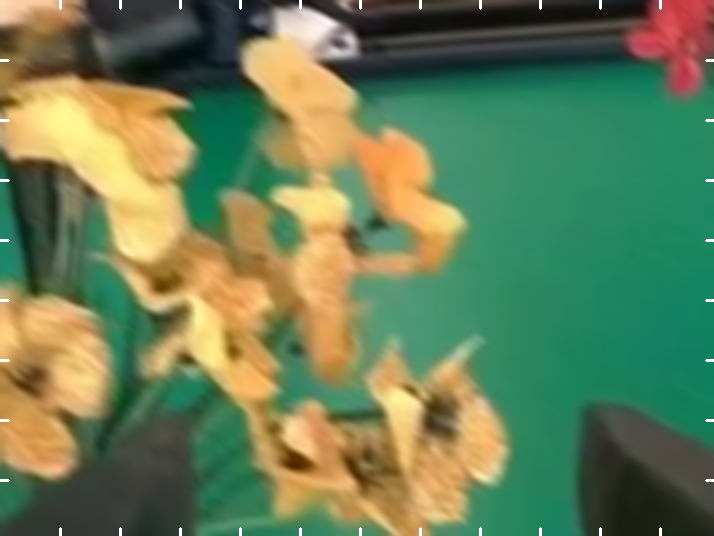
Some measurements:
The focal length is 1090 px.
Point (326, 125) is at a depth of 278 mm.
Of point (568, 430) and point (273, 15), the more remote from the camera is point (273, 15).
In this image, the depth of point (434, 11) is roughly 737 mm.
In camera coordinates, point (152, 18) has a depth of 299 mm.
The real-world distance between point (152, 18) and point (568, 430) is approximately 295 mm.
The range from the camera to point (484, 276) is 579 mm.
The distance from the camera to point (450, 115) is 683 mm.
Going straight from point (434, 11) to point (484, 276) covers 238 mm.
